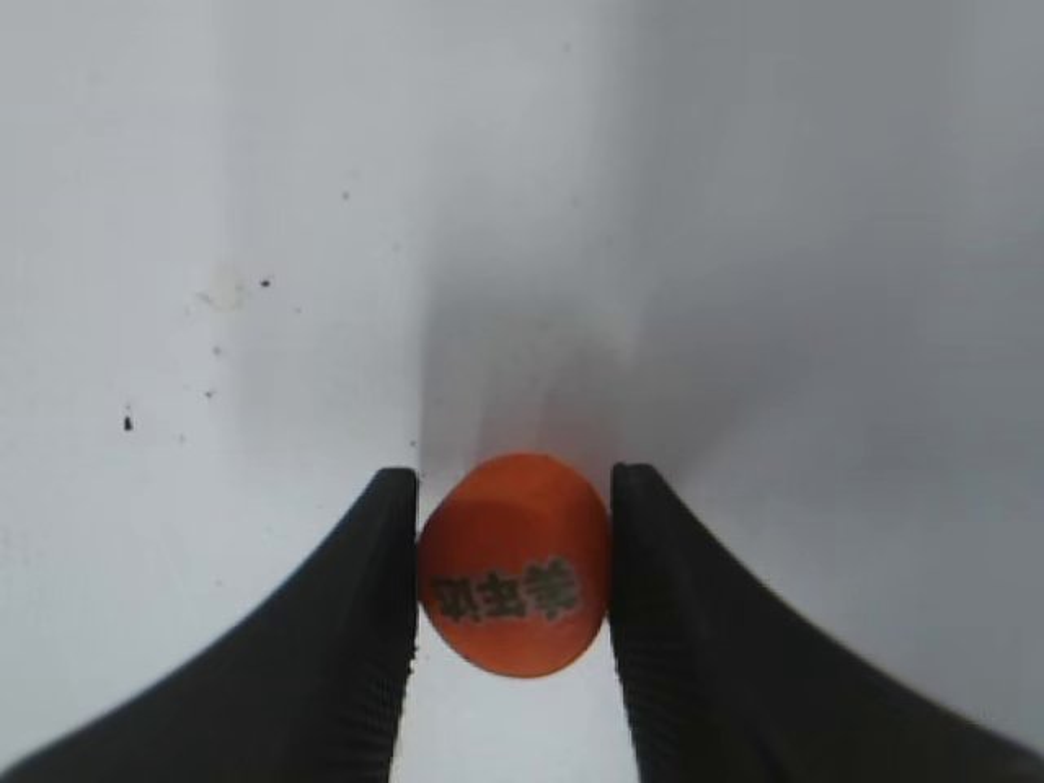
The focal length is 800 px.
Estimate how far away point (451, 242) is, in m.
0.12
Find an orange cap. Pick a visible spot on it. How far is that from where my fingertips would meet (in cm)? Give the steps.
Where the fingertips would meet: at (518, 530), depth ≈ 12.1 cm
Orange cap: at (514, 563), depth ≈ 11.3 cm
Ahead = object depth − fingertip depth = 11.3 − 12.1 = -0.8 cm
Right of the fingertips ≈ 0.0 cm
Down from the fingertips ≈ 0.3 cm
Straight-line distance = √(ahead² + right² + down²) = √((-0.8)² + 0.0² + 0.3²) = 0.9 cm
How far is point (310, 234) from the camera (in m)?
0.12
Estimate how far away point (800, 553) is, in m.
0.12
